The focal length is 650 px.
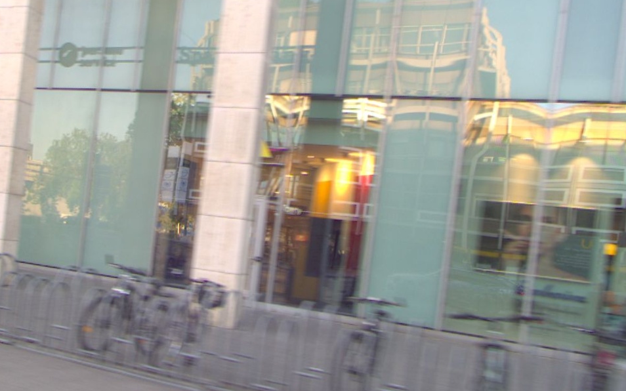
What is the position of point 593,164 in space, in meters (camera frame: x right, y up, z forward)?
(19.89, 2.01, 51.85)

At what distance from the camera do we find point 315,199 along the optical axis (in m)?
17.0

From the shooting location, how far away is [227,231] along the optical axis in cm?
1101

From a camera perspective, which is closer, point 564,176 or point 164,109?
point 164,109

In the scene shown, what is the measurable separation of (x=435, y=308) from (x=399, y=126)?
11.8ft

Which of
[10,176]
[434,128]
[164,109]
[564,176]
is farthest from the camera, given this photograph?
[564,176]

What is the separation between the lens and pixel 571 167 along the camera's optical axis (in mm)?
51135

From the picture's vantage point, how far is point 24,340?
7027mm

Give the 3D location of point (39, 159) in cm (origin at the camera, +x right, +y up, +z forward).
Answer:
(-703, 94, 1595)

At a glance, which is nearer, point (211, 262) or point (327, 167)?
point (211, 262)

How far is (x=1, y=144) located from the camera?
40.5 feet

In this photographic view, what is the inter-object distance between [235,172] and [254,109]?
1.06m

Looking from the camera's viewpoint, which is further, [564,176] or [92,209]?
[564,176]

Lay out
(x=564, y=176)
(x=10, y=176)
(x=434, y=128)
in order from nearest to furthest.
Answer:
(x=10, y=176) → (x=434, y=128) → (x=564, y=176)

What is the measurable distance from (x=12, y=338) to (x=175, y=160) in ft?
177

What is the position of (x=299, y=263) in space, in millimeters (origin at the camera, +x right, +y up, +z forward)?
(-371, -1698, 16962)

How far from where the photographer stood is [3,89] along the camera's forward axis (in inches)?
491

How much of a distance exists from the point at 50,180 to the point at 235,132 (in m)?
7.16

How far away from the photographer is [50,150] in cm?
1590

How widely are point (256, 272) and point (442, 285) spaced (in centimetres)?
385

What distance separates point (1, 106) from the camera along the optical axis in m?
12.4

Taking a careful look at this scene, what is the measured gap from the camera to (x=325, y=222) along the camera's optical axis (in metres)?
16.9

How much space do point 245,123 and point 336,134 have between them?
6.20 m
